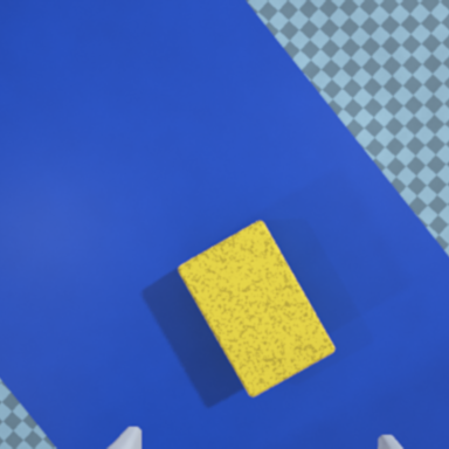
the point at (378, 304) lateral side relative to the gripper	Right.
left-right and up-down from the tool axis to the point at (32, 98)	Left by 0.18 metres and up by 0.16 metres.
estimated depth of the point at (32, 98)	0.32 metres.
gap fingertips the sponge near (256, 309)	0.16 metres.
